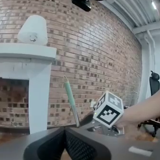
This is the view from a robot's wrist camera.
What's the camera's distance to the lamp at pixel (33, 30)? The image puts the lamp at pixel (33, 30) at a depth of 34 cm.
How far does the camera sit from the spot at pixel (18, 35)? The depth of the spot at pixel (18, 35) is 33 cm.
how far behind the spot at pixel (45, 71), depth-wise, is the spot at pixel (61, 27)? The depth gap between the spot at pixel (45, 71) and the farther spot at pixel (61, 27) is 61 cm.
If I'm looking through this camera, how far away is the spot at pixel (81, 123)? In camera coordinates, the spot at pixel (81, 123) has a depth of 28 cm.
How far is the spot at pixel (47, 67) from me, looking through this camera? The distance from the camera to the spot at pixel (47, 67) is 17 cm.
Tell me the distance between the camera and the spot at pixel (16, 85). Seen from the camera, the spot at pixel (16, 85) lies at a depth of 54 cm.
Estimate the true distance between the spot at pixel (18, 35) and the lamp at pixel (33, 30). Straight-line distance, the spot at pixel (18, 35) to the lamp at pixel (33, 30): 11 cm.
